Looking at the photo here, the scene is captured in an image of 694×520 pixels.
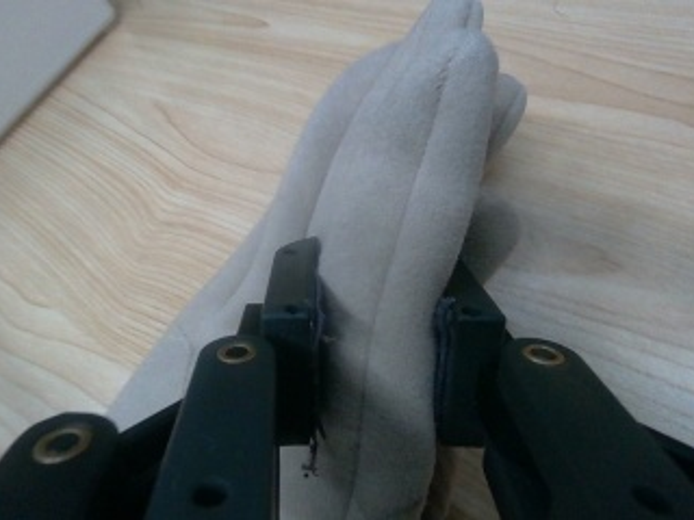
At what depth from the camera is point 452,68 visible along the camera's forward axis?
85 millimetres

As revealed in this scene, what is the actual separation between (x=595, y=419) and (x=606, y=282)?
0.249 ft

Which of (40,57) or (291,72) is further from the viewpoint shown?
(40,57)

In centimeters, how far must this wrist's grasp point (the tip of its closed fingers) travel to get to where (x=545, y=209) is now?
6.4

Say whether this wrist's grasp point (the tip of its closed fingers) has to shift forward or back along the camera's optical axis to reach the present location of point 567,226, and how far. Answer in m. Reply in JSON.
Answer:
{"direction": "forward", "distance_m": 0.022}

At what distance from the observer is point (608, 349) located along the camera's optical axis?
4.60 inches

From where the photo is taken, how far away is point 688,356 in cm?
11.3

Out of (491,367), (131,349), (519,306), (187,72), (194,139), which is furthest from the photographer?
(187,72)

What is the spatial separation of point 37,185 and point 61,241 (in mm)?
41

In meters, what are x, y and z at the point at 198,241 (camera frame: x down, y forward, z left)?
(-0.007, 0.164, 0.053)

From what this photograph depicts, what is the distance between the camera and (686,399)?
0.357 feet

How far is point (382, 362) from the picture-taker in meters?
0.082

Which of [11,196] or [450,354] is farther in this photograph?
[11,196]

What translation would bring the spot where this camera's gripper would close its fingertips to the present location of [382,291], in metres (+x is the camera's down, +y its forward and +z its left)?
(-0.001, -0.028, -0.005)

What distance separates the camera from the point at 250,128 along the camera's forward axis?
0.605 feet

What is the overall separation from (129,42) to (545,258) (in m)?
0.228

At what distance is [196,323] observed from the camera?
0.141 metres

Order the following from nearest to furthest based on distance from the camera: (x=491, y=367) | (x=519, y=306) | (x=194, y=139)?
(x=491, y=367)
(x=519, y=306)
(x=194, y=139)

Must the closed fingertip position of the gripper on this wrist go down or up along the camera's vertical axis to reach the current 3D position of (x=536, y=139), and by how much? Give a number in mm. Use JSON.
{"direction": "up", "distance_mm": 44}

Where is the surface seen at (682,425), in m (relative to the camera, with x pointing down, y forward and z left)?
(0.036, 0.107, -0.072)

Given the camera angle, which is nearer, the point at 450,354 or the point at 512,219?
the point at 450,354

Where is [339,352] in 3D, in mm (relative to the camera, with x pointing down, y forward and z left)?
(17, 85, 1)

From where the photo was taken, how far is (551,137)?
0.149 metres

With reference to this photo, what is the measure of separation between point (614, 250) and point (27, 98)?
0.262m

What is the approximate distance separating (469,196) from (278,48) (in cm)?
15.2

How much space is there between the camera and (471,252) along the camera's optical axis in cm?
12.0
